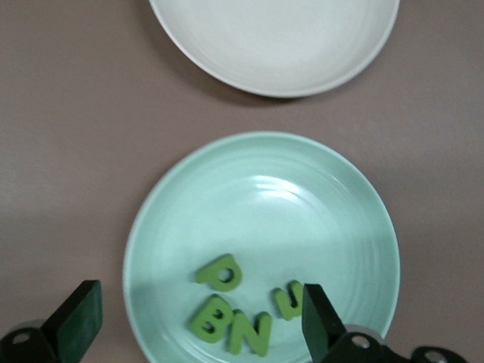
If the hand keeps moving straight where it points, how far until the fingertips are level with the green plate located at (271, 199)?
Answer: 9.9 cm
L/R offset to the green plate located at (271, 199) from the tips?
Answer: right 4.6 cm
